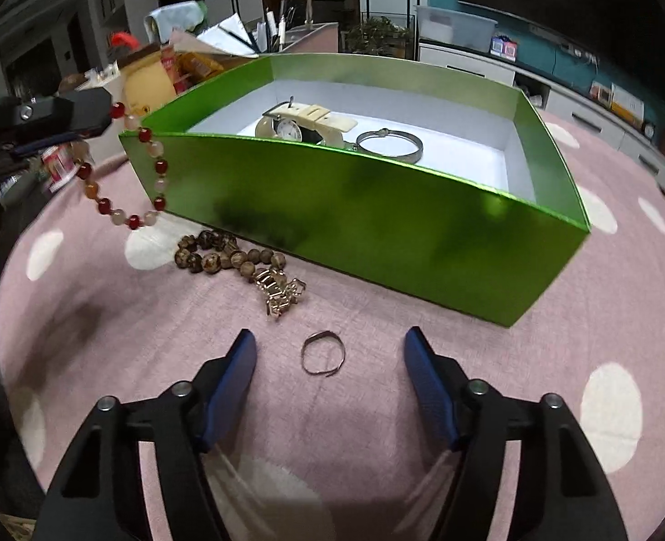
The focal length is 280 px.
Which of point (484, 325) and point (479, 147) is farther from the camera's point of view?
point (479, 147)

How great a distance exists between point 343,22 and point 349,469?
4.122 m

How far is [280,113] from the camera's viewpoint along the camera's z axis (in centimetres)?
15.8

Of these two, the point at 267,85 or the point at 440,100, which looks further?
the point at 267,85

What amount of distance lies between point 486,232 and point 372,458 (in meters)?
0.099

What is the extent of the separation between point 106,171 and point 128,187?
8.1 centimetres

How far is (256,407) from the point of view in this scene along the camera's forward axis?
4.34 inches

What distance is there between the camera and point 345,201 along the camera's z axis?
0.109 metres

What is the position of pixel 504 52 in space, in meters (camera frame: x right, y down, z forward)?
(1.035, -1.282, 1.038)

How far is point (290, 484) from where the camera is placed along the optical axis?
0.291 ft

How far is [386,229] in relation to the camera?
112 millimetres

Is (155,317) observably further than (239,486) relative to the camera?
Yes

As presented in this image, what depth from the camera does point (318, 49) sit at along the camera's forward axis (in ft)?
1.202

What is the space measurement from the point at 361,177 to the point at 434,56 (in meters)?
1.777

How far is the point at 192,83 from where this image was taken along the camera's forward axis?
34.1cm

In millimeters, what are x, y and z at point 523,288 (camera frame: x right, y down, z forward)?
(82, 8, 100)

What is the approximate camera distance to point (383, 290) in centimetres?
14.4

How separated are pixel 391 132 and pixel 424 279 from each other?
17.8cm

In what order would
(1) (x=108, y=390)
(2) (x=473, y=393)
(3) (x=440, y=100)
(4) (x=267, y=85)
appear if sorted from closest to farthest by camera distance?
(2) (x=473, y=393) < (1) (x=108, y=390) < (3) (x=440, y=100) < (4) (x=267, y=85)

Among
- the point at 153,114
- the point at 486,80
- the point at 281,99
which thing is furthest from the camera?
the point at 281,99

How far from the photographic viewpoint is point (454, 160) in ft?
0.706

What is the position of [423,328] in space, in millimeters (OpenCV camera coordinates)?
(44, 28, 130)

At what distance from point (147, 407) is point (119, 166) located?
34.2 cm
